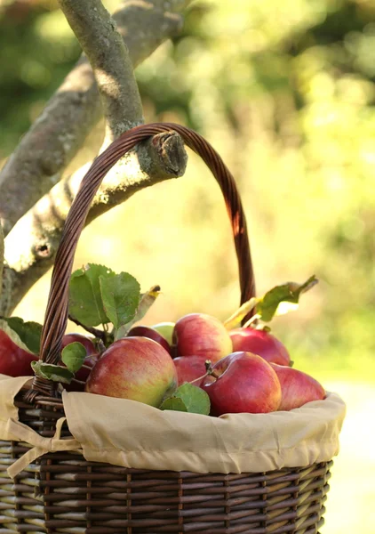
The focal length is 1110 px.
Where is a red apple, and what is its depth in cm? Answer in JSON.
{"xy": [133, 371], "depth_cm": 94.7}
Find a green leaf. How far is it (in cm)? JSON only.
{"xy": [283, 298], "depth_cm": 114.4}
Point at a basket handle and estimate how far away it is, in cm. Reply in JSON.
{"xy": [80, 216], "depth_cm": 93.1}
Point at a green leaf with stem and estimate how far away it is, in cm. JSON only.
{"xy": [88, 295], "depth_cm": 103.9}
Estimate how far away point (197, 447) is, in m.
0.895
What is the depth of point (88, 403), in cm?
90.0
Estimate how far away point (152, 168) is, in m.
1.025
